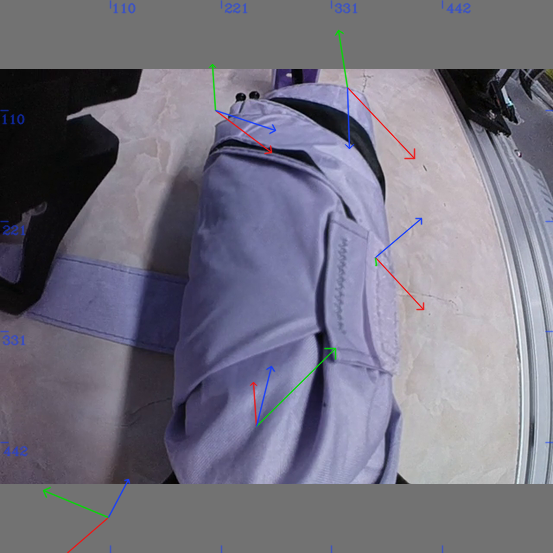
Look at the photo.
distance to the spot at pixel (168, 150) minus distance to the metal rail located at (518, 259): -3.2 centimeters.
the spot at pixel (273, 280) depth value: 6.1 centimeters.
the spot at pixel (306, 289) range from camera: 5.9 centimeters.
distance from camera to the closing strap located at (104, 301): 10.3 centimeters.
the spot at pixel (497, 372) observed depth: 13.1 centimeters.
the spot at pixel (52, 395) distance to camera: 8.5 centimeters.
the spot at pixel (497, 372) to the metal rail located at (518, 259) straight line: 8.8 centimeters.
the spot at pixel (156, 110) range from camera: 14.3 centimeters.
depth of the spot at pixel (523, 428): 12.2 centimeters.
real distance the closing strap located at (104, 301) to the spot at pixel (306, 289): 8.4 centimeters.
